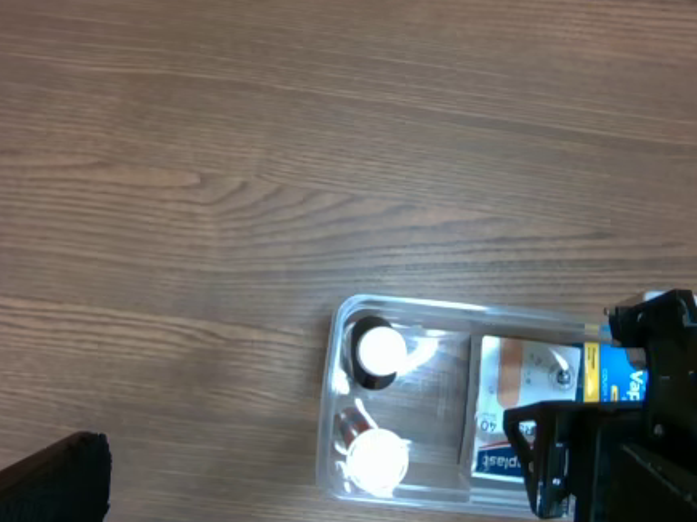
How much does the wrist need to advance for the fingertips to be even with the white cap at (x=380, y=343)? Approx. 19.9 cm.
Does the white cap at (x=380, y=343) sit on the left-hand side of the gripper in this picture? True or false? False.
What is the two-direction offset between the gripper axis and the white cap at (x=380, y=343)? Right: 1.5 cm and down: 10.4 cm.
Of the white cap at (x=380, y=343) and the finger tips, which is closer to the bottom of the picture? The finger tips.
